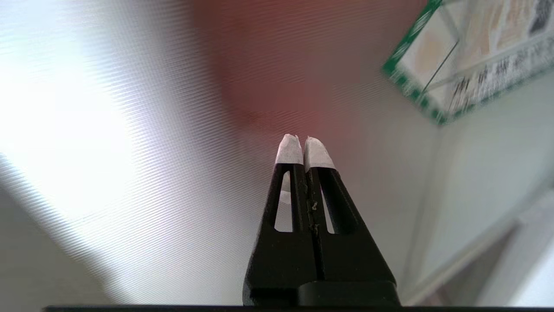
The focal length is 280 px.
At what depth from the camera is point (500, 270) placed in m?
0.57

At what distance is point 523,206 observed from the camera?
487 mm

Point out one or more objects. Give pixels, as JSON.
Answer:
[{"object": "green-bordered sticker", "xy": [471, 60]}]

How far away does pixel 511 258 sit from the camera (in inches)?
21.35

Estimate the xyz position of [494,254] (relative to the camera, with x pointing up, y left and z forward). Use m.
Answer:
(-0.195, -0.433, 0.556)

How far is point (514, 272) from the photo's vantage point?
558 mm

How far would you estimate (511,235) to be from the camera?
1.712 feet

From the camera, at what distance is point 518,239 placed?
1.703 ft

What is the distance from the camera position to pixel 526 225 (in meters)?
0.50

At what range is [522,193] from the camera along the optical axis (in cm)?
47.4
